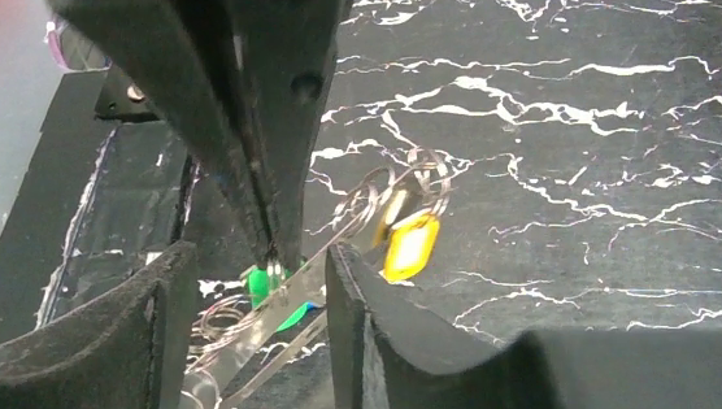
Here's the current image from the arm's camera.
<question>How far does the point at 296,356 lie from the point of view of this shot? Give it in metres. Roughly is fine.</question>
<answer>Approximately 0.30 metres</answer>
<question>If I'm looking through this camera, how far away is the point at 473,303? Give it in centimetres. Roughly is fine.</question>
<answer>Approximately 31 centimetres</answer>
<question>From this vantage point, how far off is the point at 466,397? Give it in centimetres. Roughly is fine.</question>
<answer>Approximately 5 centimetres</answer>
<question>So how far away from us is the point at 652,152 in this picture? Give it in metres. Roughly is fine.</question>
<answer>Approximately 0.36 metres</answer>
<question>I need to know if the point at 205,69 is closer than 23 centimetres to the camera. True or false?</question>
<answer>True</answer>
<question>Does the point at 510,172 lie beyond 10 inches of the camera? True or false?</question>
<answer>True</answer>
